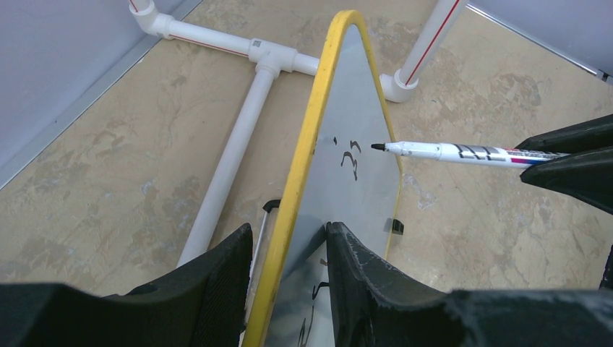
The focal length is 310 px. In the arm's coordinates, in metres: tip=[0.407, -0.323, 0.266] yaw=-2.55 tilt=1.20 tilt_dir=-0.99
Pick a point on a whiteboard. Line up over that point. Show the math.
Whiteboard: at (352, 175)
Going straight down, the gripper lands at: (294, 227)
Error right in the image: about 0.032 m
Error up in the image: about 0.034 m
Image right, in the arm's axes = (cos(yaw), sin(yaw)) = (cos(-2.55), sin(-2.55)) = (-0.830, -0.558)
Image up, in the arm's axes = (-sin(yaw), cos(yaw)) = (0.558, -0.830)
Move = error right * image right + error up * image up = 0.032 * (-0.830, -0.558) + 0.034 * (0.558, -0.830) = (-0.008, -0.046) m
Target = tip + move = (0.407, -0.323) + (-0.008, -0.046) = (0.399, -0.369) m
Length of the move = sqrt((-0.008)^2 + (-0.046)^2) = 0.047 m
Lined up before the move (within 0.02 m)? 0.047 >= 0.02, so no
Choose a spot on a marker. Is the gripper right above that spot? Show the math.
Marker: at (516, 158)
Going straight down, the gripper lands at: (294, 227)
Error right in the image: about 0.116 m
Error up in the image: about 0.036 m
Image right, in the arm's axes = (cos(yaw), sin(yaw)) = (cos(-2.55), sin(-2.55)) = (-0.830, -0.558)
Image up, in the arm's axes = (-sin(yaw), cos(yaw)) = (0.558, -0.830)
Move = error right * image right + error up * image up = 0.116 * (-0.830, -0.558) + 0.036 * (0.558, -0.830) = (-0.076, -0.095) m
Target = tip + move = (0.407, -0.323) + (-0.076, -0.095) = (0.331, -0.418) m
Length of the move = sqrt((-0.076)^2 + (-0.095)^2) = 0.122 m
Lined up (within 0.02 m)? 0.122 >= 0.02, so no
